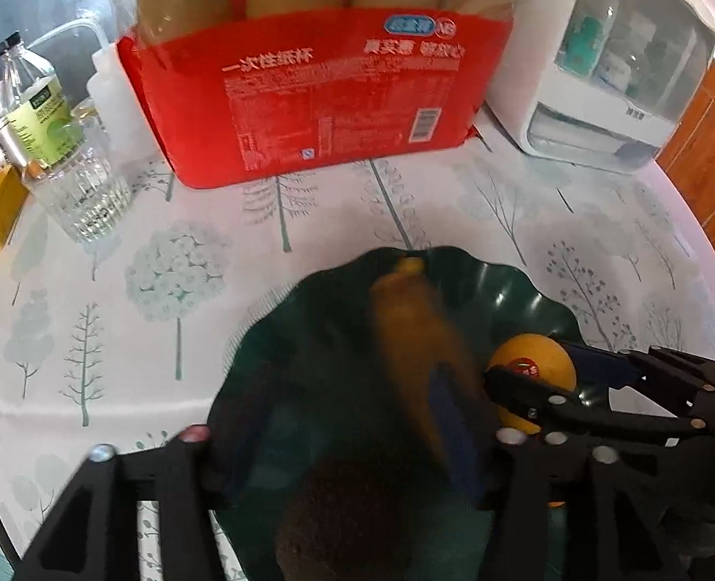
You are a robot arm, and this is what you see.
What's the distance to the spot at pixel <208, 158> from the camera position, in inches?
Roughly 8.8 in
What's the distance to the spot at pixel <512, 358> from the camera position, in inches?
Roughly 6.4 in
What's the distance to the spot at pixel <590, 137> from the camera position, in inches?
Roughly 11.1 in
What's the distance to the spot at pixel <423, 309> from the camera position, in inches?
Roughly 7.5 in
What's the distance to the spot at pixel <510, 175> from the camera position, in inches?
Roughly 11.5 in
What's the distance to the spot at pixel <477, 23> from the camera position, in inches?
Roughly 6.5 in
